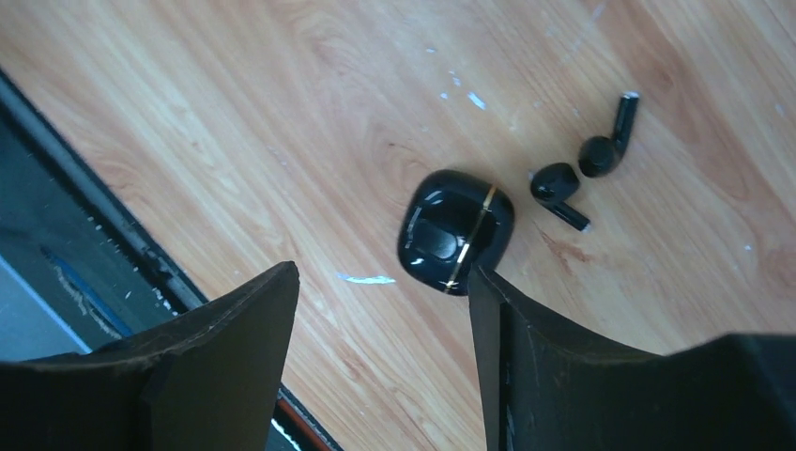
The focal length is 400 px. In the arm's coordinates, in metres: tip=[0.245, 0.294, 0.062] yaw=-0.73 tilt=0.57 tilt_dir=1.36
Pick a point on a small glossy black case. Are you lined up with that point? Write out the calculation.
Small glossy black case: at (457, 225)
Going straight down, the gripper lands at: (400, 241)
Offset right in the image ≈ 0.025 m
Offset up in the image ≈ 0.011 m
Image right, in the arm's axes = (cos(yaw), sin(yaw)) = (cos(-0.73), sin(-0.73)) = (0.745, -0.667)
Image up, in the arm's axes = (-sin(yaw), cos(yaw)) = (0.667, 0.745)
Move = offset right × image right + offset up × image up = 0.025 × (0.745, -0.667) + 0.011 × (0.667, 0.745) = (0.026, -0.008) m
Target = tip + move = (0.245, 0.294) + (0.026, -0.008) = (0.271, 0.286) m
Distance to move = √(0.026² + (-0.008)²) = 0.027 m
Lined up (within 0.02 m)? 0.027 ≥ 0.02, so no
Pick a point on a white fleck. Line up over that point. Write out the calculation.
White fleck: at (369, 281)
Going straight down, the gripper lands at: (400, 241)
Offset right in the image ≈ -0.024 m
Offset up in the image ≈ -0.036 m
Image right, in the arm's axes = (cos(yaw), sin(yaw)) = (cos(-0.73), sin(-0.73)) = (0.745, -0.667)
Image up, in the arm's axes = (-sin(yaw), cos(yaw)) = (0.667, 0.745)
Move = offset right × image right + offset up × image up = -0.024 × (0.745, -0.667) + (-0.036) × (0.667, 0.745) = (-0.042, -0.011) m
Target = tip + move = (0.245, 0.294) + (-0.042, -0.011) = (0.203, 0.283) m
Distance to move = √((-0.042)² + (-0.011)²) = 0.043 m
Lined up to begin with (within 0.02 m)? 0.043 ≥ 0.02, so no
